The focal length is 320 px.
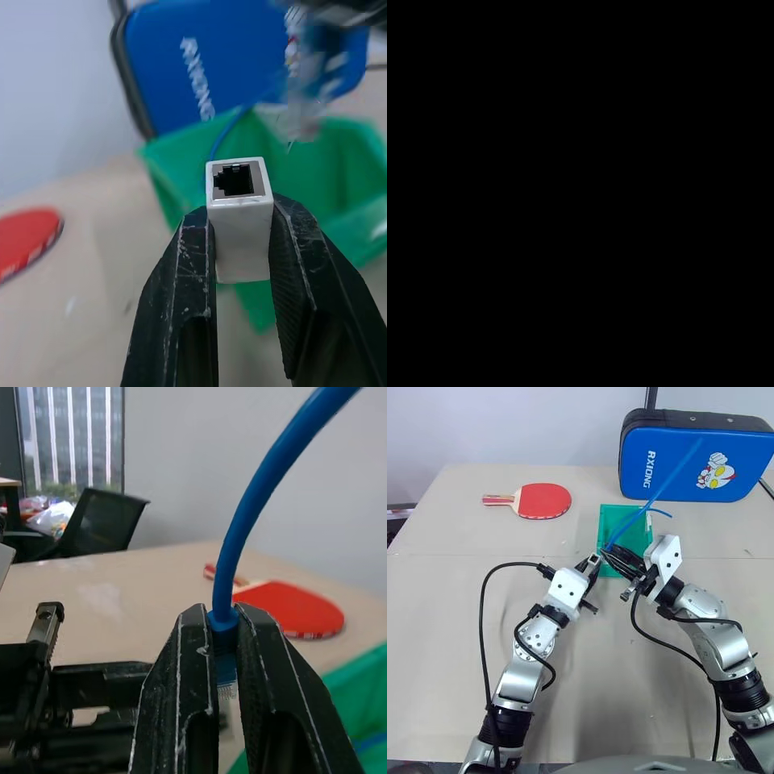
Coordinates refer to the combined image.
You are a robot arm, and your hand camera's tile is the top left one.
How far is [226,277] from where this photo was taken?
98 mm

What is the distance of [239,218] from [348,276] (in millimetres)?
31

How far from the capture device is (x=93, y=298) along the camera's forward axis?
0.239 m

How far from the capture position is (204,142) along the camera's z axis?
28.2 cm

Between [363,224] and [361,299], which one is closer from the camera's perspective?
[361,299]

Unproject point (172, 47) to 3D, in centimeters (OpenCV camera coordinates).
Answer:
(-2.4, -16.9, 36.9)

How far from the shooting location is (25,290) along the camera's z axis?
0.912ft

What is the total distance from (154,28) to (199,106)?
0.103 m

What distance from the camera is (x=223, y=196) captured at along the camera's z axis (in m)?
0.087

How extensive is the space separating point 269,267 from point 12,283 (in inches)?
11.22

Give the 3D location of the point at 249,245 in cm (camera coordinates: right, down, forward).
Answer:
(1.6, 1.5, 9.0)

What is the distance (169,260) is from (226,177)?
1.42 inches

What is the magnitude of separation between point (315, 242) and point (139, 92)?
1.168 feet

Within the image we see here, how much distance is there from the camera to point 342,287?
0.193 ft

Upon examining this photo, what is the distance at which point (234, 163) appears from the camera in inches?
3.79

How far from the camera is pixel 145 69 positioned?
1.213ft

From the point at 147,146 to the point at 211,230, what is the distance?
200 millimetres

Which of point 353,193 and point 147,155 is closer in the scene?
point 353,193

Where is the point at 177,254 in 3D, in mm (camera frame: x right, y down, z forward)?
(-3, 13, 70)

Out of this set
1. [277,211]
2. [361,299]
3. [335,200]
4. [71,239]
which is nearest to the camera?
[361,299]

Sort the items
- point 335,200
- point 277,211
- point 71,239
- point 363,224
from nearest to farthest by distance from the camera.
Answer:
point 277,211 < point 363,224 < point 335,200 < point 71,239

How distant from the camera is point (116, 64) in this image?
42.8 centimetres

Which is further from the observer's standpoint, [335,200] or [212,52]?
[212,52]
